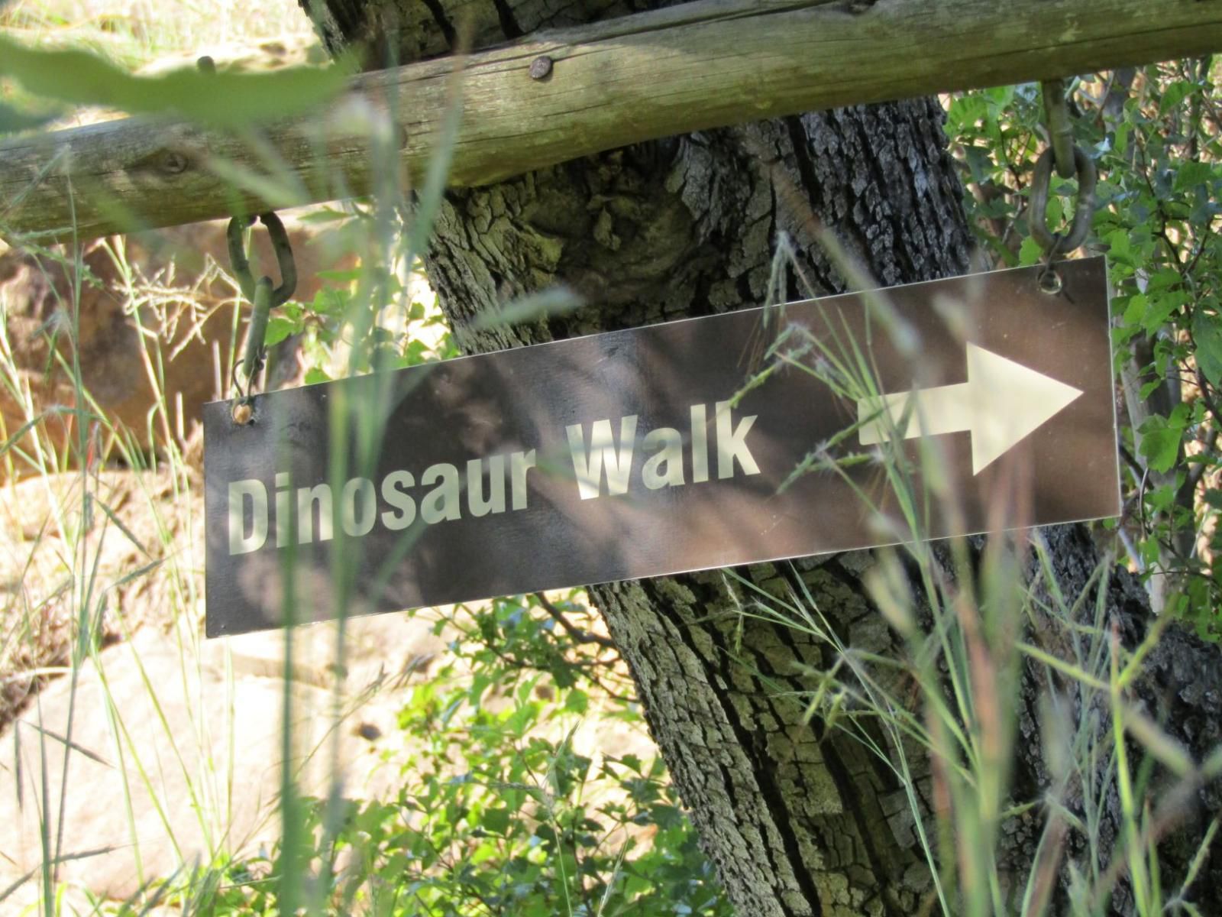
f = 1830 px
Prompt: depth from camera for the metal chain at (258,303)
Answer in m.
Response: Maybe 0.975 metres.

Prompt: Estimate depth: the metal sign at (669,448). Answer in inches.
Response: About 36.4 inches from the camera.

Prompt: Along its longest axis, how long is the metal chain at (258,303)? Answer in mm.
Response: Best guess, 114 millimetres.

